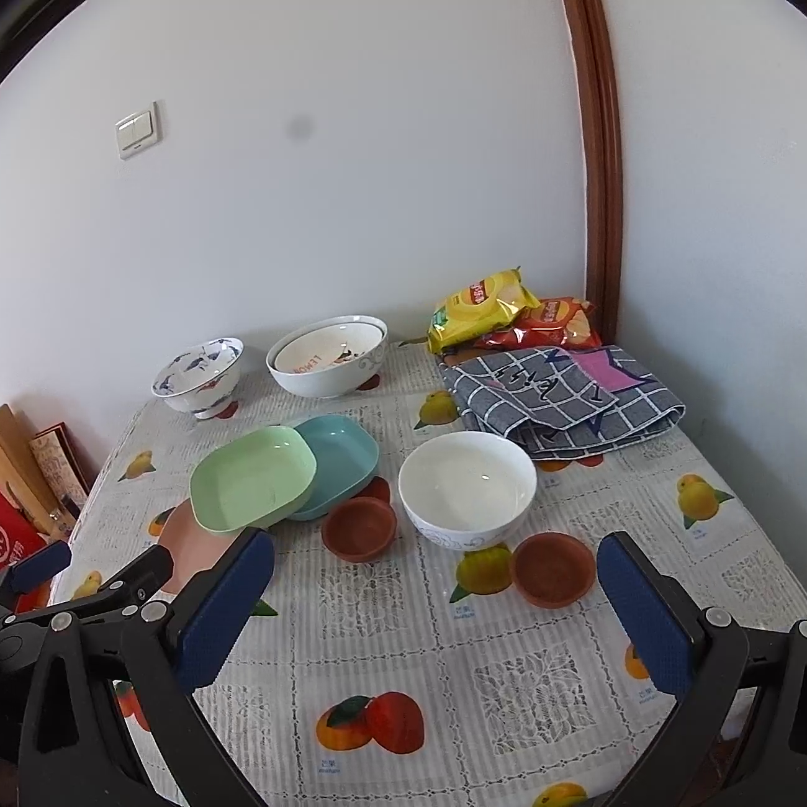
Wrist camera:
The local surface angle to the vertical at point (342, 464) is 86 deg.
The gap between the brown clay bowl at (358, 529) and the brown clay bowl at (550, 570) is 11.2 centimetres.
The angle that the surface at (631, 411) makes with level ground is 23 deg.
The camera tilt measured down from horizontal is 35 deg.
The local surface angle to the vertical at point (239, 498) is 87 deg.
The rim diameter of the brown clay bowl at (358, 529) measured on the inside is 6.2 centimetres.
